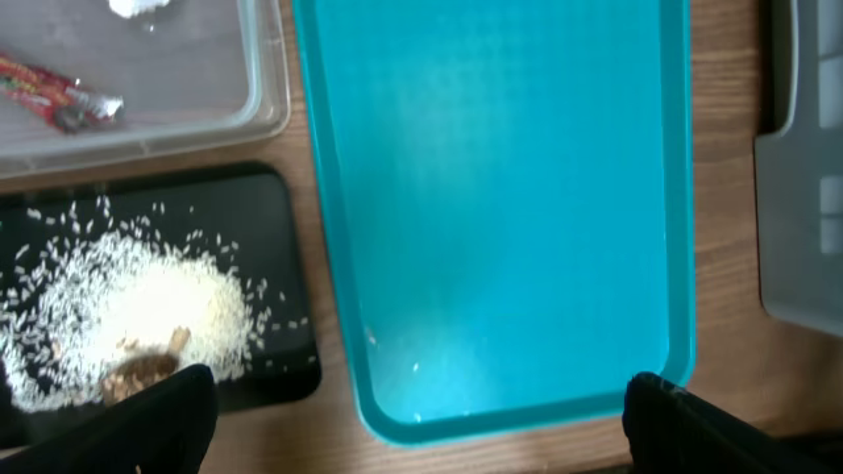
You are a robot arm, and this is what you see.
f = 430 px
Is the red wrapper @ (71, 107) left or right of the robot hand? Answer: left
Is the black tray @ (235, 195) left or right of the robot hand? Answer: left
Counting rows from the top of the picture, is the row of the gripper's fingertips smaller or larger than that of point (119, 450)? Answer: smaller
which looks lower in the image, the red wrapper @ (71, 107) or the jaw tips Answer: the jaw tips
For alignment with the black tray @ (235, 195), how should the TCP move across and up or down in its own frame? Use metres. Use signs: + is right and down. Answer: -0.148, 0.046
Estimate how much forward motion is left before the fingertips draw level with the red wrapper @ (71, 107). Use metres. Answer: 0.256
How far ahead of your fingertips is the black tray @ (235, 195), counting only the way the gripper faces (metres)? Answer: 0.245
